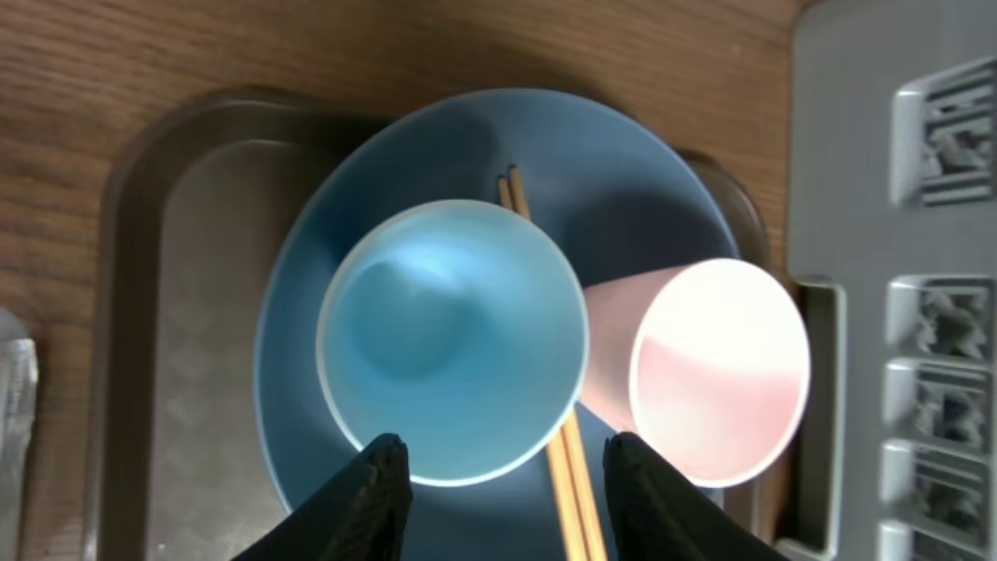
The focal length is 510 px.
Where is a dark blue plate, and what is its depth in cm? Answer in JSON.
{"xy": [620, 203], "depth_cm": 23.2}
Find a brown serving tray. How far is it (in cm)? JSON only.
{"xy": [215, 178], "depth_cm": 19.4}
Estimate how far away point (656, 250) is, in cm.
23.7
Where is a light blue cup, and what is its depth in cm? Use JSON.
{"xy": [452, 343], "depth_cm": 21.9}
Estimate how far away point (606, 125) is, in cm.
20.4
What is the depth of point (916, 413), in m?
0.245
